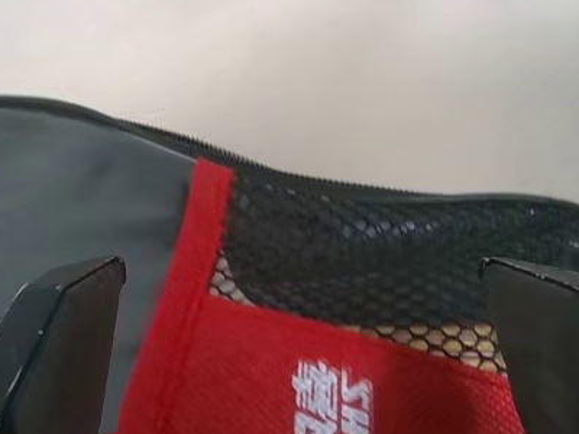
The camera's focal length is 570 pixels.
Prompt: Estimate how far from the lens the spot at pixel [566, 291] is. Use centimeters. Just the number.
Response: 8.0

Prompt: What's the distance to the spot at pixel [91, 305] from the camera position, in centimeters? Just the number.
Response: 8.4

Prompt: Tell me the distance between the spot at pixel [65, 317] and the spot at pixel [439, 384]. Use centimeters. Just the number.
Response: 7.3

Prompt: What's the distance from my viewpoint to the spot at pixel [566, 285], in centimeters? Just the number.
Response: 8.0

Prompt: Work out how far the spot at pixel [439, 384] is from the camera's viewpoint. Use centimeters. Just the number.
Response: 11.2

